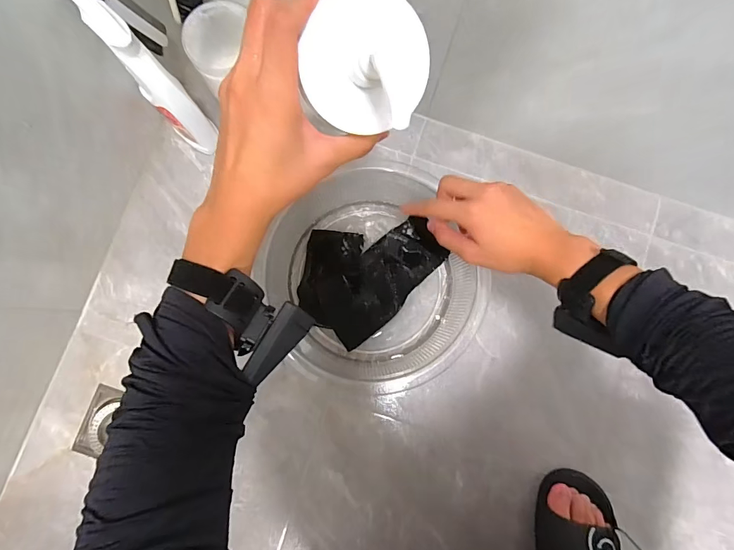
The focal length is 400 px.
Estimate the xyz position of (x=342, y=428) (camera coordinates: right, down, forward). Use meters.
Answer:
(-0.036, 0.230, 0.597)

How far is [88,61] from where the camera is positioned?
47.9 centimetres

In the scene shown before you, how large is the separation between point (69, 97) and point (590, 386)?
2.625 feet

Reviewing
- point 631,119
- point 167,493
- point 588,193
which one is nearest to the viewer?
point 167,493

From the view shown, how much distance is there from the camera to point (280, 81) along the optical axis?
9.76 inches

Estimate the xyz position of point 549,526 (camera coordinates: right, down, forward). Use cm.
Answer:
(25.8, 35.7, 56.5)

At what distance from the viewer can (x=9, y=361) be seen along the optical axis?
0.499 metres

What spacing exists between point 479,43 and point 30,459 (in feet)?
2.763

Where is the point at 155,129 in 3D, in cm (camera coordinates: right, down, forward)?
(-32.5, -22.4, 61.4)

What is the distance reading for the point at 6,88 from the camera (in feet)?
1.301

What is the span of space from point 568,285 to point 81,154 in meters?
0.594

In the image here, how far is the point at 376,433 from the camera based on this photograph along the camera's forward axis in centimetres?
59.3

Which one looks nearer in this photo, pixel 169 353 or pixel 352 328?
pixel 169 353

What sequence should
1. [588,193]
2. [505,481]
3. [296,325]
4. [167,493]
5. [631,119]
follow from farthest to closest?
[588,193] → [505,481] → [631,119] → [296,325] → [167,493]

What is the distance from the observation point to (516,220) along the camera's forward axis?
373 mm

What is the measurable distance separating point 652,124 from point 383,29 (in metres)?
0.450

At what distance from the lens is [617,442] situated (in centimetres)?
60.2

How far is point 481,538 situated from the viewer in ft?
1.866

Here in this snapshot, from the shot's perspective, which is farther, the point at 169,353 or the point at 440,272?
the point at 440,272

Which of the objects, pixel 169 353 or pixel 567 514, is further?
pixel 567 514

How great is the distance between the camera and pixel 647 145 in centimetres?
56.1

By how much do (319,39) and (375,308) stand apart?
393 millimetres

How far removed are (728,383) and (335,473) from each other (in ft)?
1.596
